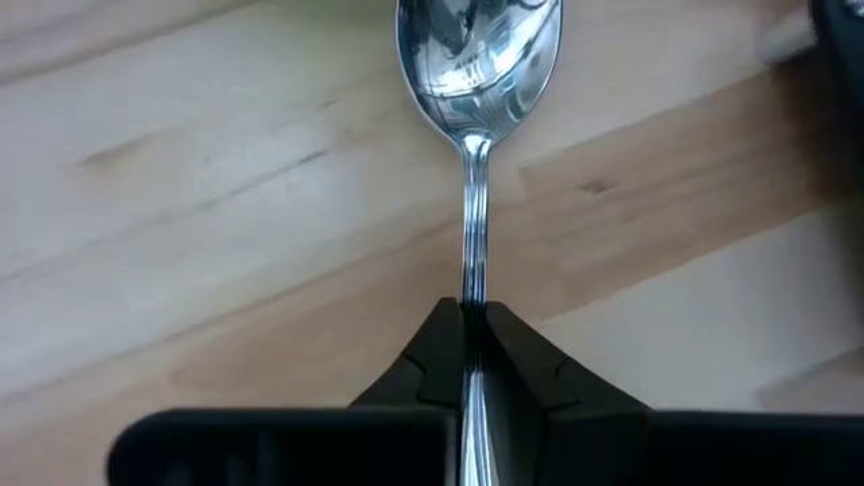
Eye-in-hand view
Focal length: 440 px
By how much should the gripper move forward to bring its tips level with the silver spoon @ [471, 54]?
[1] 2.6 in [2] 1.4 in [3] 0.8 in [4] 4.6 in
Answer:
3
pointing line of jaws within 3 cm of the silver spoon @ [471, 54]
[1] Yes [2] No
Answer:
2
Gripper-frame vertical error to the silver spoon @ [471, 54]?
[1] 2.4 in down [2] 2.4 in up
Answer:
2
